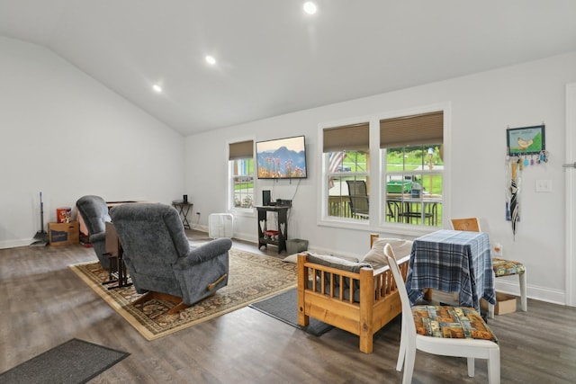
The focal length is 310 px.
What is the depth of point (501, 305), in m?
2.875
